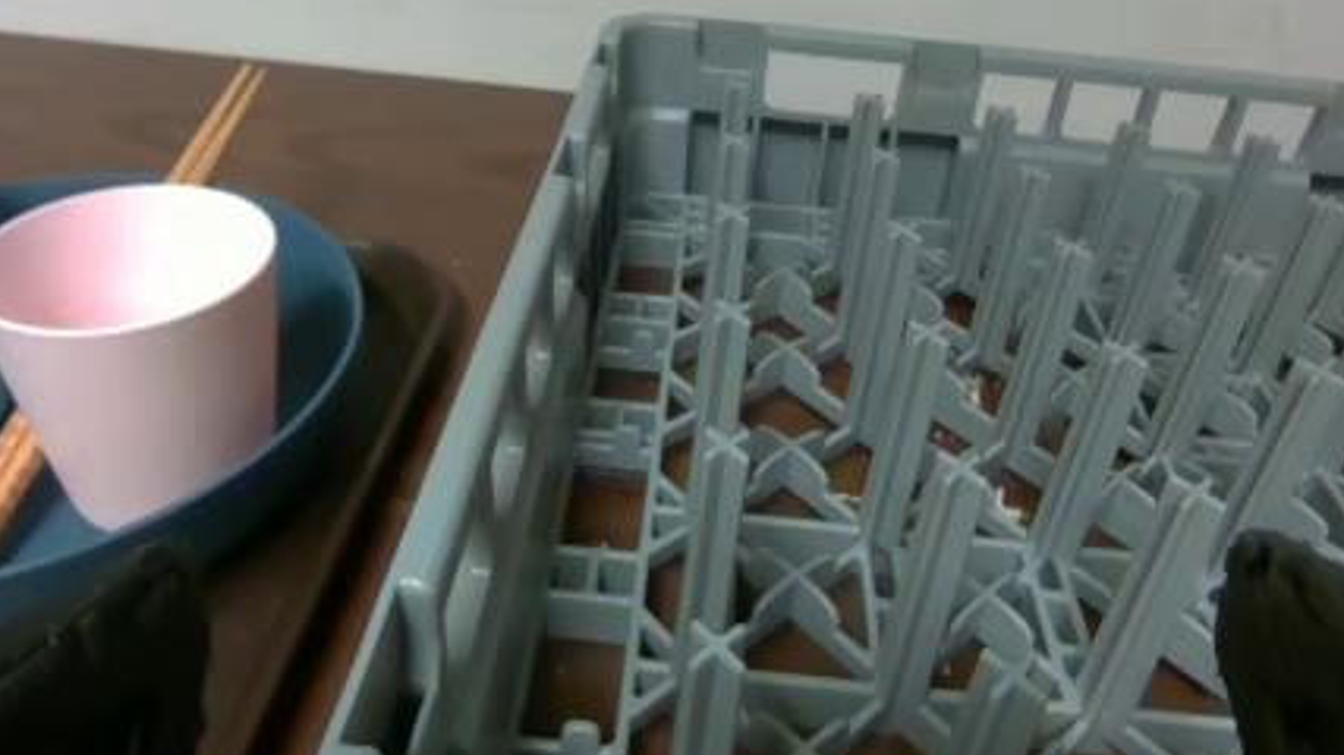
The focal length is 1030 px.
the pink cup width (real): 7 cm
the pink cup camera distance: 30 cm
